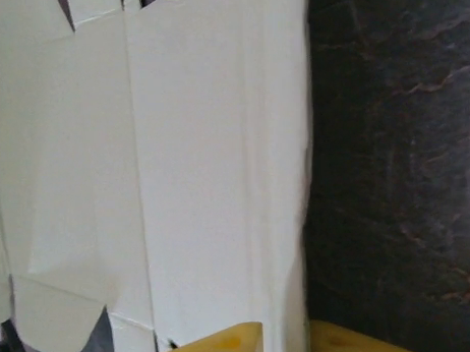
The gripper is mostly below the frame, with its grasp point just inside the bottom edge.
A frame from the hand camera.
how much do i slide the jaws over and up or down so they're lined up on the paper box @ (196, 152)
a. left 2.9 cm, down 2.6 cm
b. right 2.9 cm, down 2.6 cm
c. right 2.9 cm, up 2.6 cm
d. left 2.9 cm, up 2.6 cm
d.
Does the TCP fall short of the paper box @ (196, 152) after 2.9 cm along its heading?
a. No
b. Yes
b.
